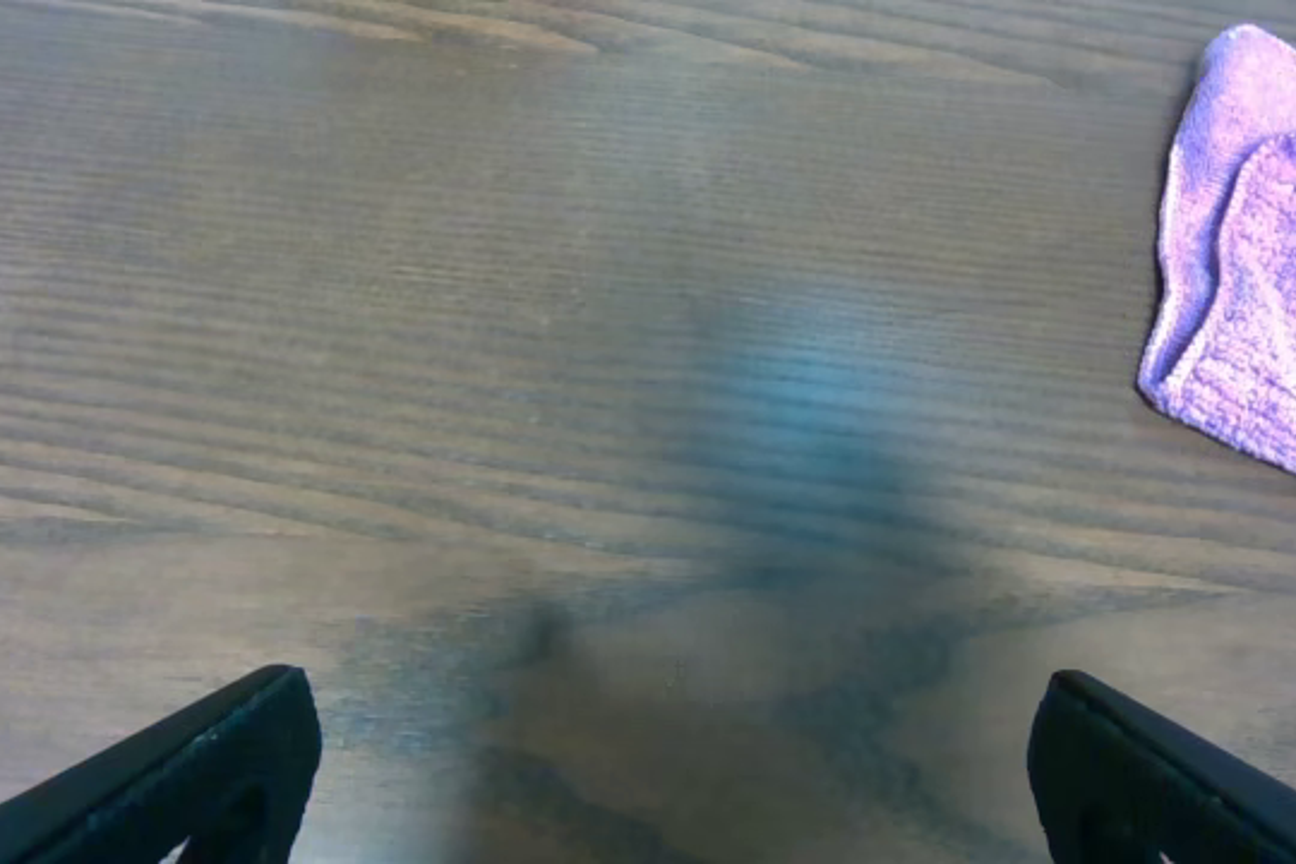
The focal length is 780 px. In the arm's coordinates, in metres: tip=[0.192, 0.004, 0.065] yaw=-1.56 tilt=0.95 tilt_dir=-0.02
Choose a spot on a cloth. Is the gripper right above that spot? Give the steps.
Cloth: at (1290, 344)
Going straight down, the gripper lands at: (643, 771)
Error right in the picture ~ 0.182 m
Error up in the picture ~ 0.114 m
Picture right, in the arm's axes = (cos(yaw), sin(yaw)) = (cos(-1.56), sin(-1.56)) = (0.011, -1.000)
Picture up, in the arm's axes = (-sin(yaw), cos(yaw)) = (1.000, 0.011)
Move = error right * picture right + error up * picture up = 0.182 * (0.011, -1.000) + 0.114 * (1.000, 0.011) = (0.116, -0.181) m
Goal = tip + move = (0.192, 0.004) + (0.116, -0.181) = (0.308, -0.177) m
Length of the move = sqrt(0.116**2 + (-0.181)**2) = 0.215 m
Lined up (within 0.02 m)? 0.215 >= 0.02, so no
